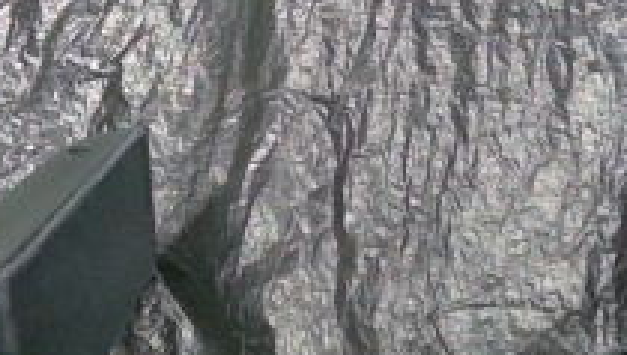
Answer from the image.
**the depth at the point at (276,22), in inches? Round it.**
6 inches

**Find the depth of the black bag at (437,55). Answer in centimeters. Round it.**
14 centimeters

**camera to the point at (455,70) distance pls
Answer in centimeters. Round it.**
13 centimeters

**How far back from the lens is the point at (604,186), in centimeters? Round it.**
12 centimeters

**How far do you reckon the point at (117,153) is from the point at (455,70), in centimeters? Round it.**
8 centimeters

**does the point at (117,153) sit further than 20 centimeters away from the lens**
nope

